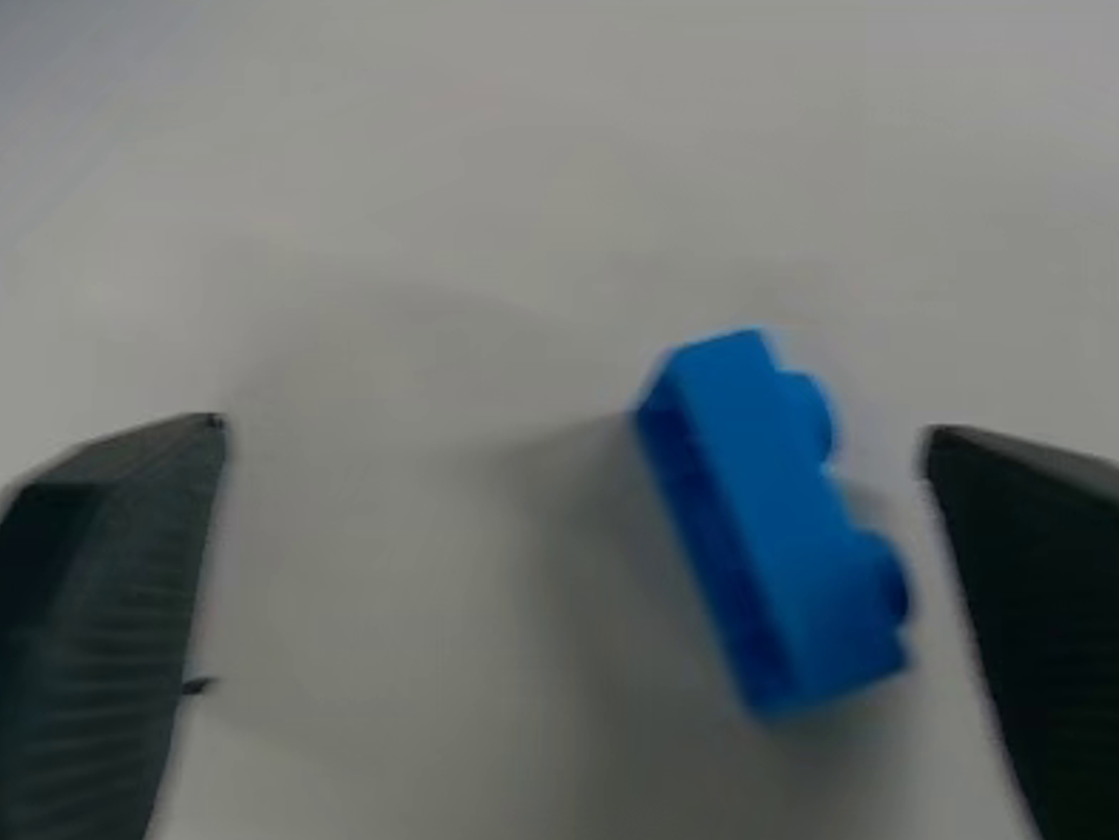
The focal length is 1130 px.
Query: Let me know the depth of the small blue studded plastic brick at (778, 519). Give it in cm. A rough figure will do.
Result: 9 centimetres
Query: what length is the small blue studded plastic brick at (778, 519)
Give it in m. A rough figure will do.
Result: 0.03 metres
